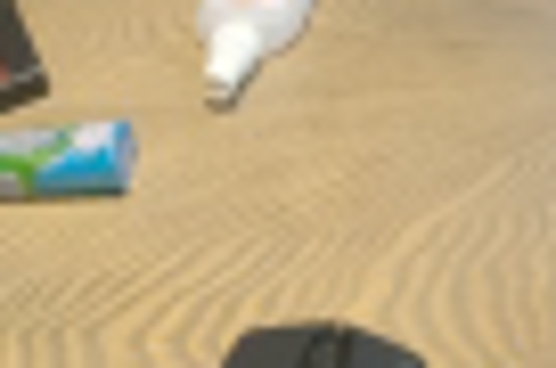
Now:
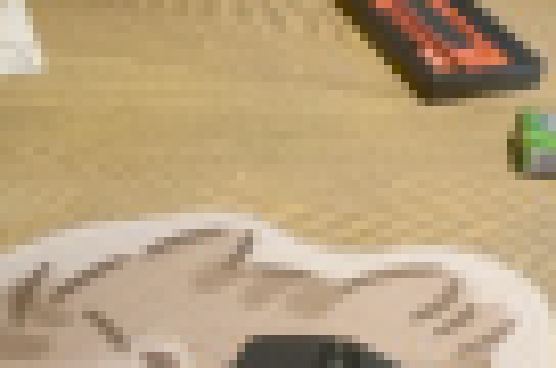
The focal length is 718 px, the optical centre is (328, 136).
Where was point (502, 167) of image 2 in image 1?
out of view
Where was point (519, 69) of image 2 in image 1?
[17, 79]
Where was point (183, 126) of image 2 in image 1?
out of view
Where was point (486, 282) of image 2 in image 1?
out of view
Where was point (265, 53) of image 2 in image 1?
out of view
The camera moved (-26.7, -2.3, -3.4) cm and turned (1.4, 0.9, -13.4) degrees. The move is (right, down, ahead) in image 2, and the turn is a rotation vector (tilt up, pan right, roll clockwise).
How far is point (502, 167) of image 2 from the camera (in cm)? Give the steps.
Same point in image 1: out of view, so can't triangulate
Estimated depth ≈ 33.7 cm
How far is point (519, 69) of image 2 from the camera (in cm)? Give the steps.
Same point in image 1: (17, 79)
Lens distortion: too large to triangulate
Estimated depth ≈ 39.0 cm
